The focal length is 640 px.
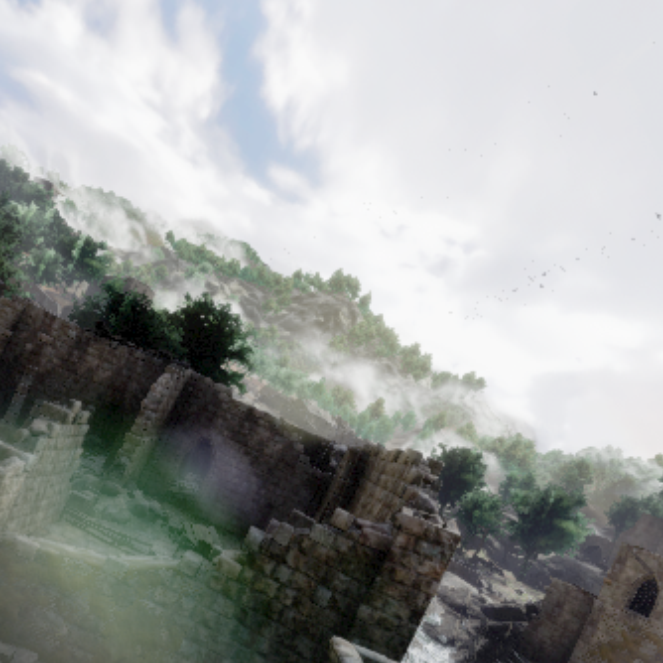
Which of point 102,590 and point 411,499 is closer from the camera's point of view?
point 102,590

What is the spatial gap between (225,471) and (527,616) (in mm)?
37247

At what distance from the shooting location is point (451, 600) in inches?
2169

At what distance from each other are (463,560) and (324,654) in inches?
2611

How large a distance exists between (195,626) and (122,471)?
15087 mm

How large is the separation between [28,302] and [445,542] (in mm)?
27869

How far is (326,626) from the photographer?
13.4 metres

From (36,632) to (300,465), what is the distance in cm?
2097

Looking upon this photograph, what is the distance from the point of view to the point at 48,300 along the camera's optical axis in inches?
2907

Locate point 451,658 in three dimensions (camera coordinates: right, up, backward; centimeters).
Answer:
(878, -2407, -4458)

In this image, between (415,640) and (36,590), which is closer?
(36,590)

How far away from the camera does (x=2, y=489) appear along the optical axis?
43.0 feet

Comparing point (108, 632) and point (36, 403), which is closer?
point (108, 632)

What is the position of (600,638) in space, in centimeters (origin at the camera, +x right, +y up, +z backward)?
(1913, -2216, -4491)

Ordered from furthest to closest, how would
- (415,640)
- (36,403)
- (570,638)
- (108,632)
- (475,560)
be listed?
(475,560)
(570,638)
(415,640)
(36,403)
(108,632)

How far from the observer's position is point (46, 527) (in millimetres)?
18763

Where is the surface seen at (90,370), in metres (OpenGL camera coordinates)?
(-13.08, -2.18, -33.13)

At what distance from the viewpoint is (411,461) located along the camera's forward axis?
16466mm

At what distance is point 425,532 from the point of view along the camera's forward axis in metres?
13.6

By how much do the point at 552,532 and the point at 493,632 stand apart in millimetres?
31255

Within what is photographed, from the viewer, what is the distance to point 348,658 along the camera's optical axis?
9.22m

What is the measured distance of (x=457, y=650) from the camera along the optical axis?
46.8m

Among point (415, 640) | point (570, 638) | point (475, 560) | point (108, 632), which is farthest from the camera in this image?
point (475, 560)
